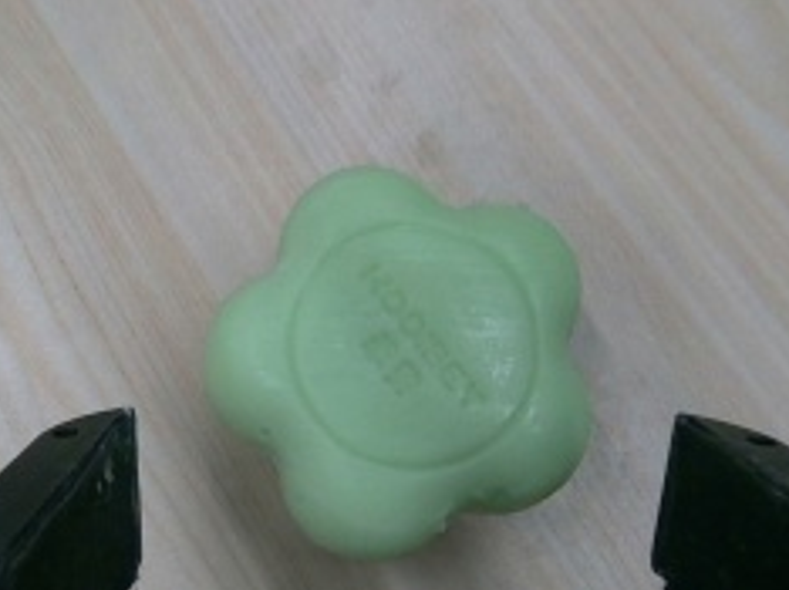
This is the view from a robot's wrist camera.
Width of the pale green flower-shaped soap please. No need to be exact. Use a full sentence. Measured across, the pale green flower-shaped soap comes to 6 cm.
